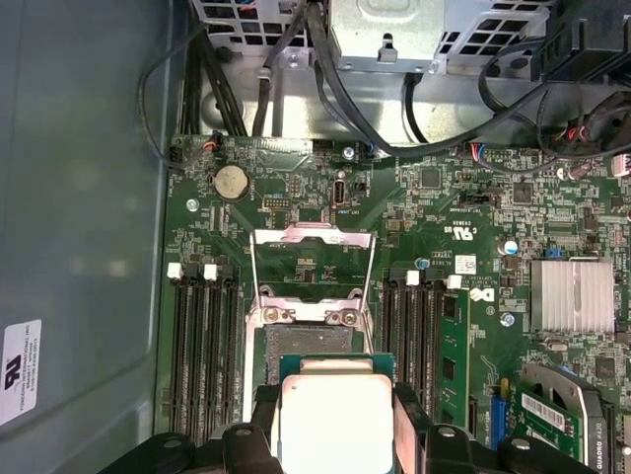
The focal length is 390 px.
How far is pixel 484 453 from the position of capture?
0.10 meters

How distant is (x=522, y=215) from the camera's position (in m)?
0.24

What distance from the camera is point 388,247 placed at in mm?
240

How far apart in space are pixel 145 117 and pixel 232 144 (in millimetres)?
54

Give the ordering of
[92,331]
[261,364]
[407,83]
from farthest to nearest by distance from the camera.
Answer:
[407,83] → [261,364] → [92,331]

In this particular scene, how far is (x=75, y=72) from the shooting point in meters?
0.14

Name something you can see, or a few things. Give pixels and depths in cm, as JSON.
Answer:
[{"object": "case wall", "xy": [88, 198], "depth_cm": 15.9}, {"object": "board", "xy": [296, 212], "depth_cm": 24.0}, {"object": "white sticker", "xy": [21, 367], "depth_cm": 12.5}]

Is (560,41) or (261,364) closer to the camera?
(560,41)

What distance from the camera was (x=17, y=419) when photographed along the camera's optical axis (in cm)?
12.4

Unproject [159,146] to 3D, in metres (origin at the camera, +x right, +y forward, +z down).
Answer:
(-0.090, 0.228, -0.055)

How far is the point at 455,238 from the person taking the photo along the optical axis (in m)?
0.24

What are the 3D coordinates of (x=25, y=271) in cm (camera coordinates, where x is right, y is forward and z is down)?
(-9.3, 12.4, 1.0)

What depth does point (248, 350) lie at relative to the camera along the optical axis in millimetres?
232

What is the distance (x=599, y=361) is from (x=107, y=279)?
0.28m

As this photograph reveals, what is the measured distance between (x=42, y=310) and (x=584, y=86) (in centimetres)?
30.6

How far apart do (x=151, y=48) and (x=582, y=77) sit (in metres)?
0.23

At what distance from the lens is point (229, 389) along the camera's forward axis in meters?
0.23

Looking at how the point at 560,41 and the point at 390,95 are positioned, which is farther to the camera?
the point at 390,95
